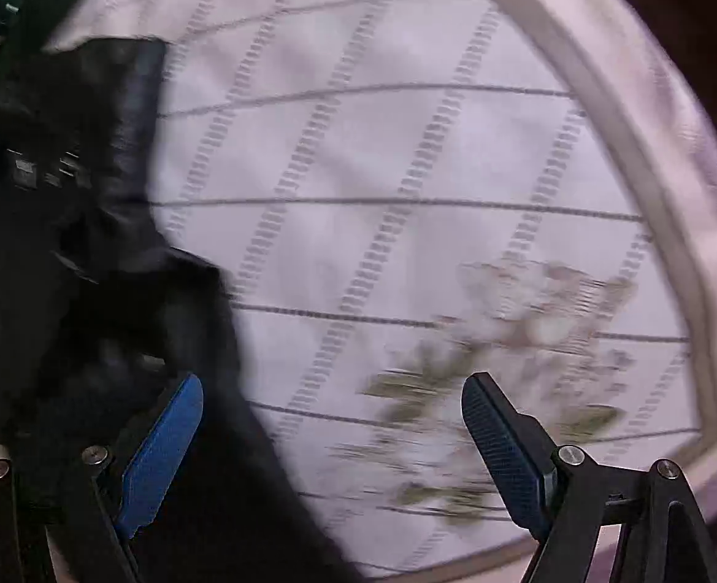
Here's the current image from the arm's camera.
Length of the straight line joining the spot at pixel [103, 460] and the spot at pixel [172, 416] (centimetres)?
Somewhere around 2.8 centimetres.

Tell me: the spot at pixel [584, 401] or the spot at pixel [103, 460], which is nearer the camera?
the spot at pixel [103, 460]

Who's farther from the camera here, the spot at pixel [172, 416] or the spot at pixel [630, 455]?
Looks like the spot at pixel [630, 455].

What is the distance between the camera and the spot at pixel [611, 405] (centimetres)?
Close to 15.6 centimetres.

